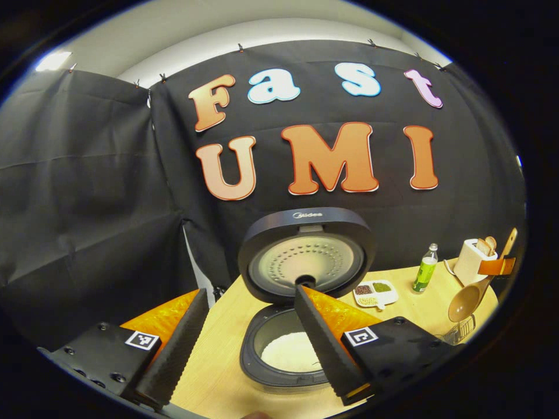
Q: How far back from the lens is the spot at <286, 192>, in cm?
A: Roughly 77.4 centimetres
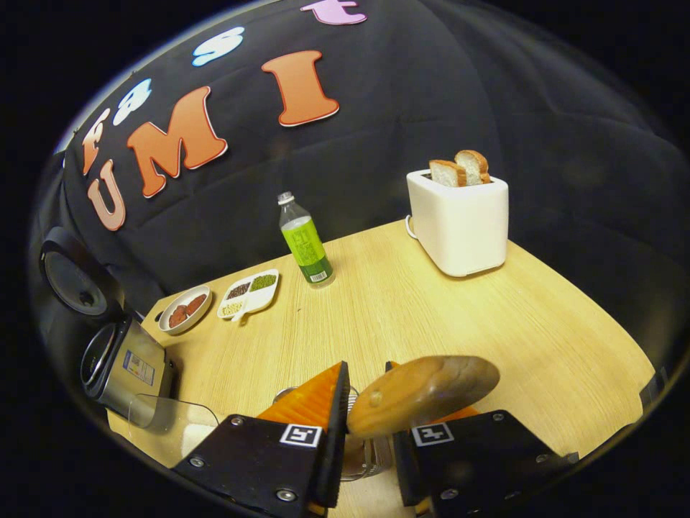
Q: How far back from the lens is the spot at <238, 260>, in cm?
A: Roughly 68.9 centimetres
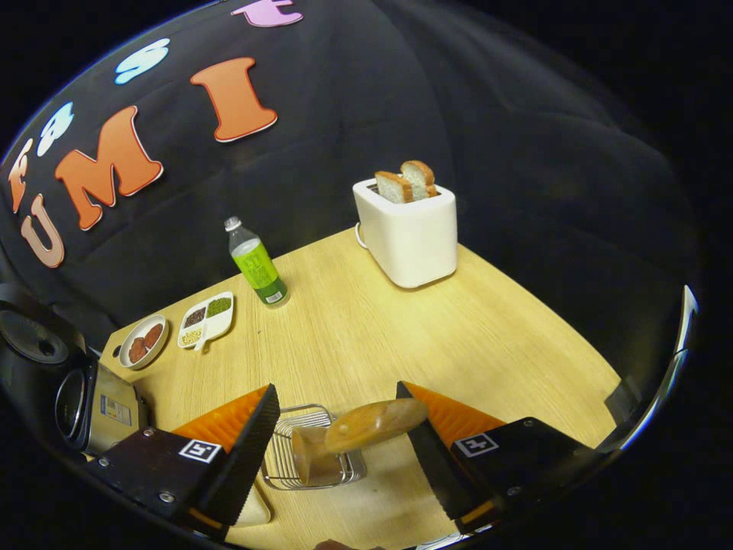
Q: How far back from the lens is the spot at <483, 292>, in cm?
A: Roughly 35.9 centimetres
